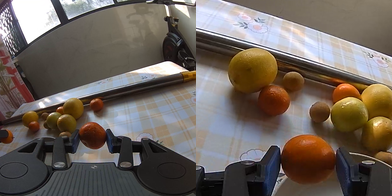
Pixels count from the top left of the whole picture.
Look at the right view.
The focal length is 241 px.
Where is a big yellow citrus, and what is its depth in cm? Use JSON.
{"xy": [252, 69], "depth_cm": 27.0}
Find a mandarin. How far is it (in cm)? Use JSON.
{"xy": [273, 99], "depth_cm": 27.6}
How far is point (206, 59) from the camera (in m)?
0.316
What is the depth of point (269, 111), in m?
0.281
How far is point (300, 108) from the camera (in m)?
0.319
